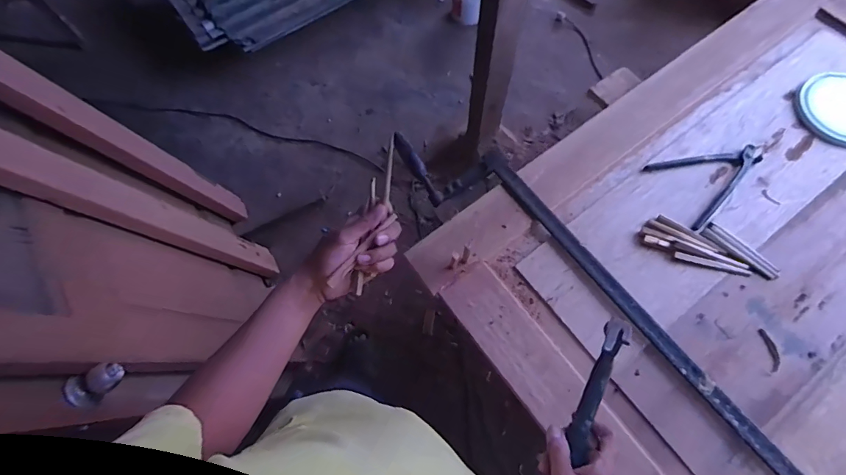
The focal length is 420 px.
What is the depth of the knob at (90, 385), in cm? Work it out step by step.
Edge pixels: (64, 399), (125, 371)
Physical span: about 12.5 cm
Span in pixels = sqrt((125 - 64)^2 + (399 - 371)^2) = 67 px
Distance from the camera = focal length * physical span / span in pixels = 420 * 12.5 / 67 = 78.4 cm
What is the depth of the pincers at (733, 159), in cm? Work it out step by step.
Edge pixels: (641, 170), (763, 157)
Physical span: about 23.1 cm
Span in pixels = sqrt((763 - 641)^2 + (170 - 157)^2) = 123 px
Distance from the camera = focal length * physical span / span in pixels = 420 * 23.1 / 123 = 78.9 cm
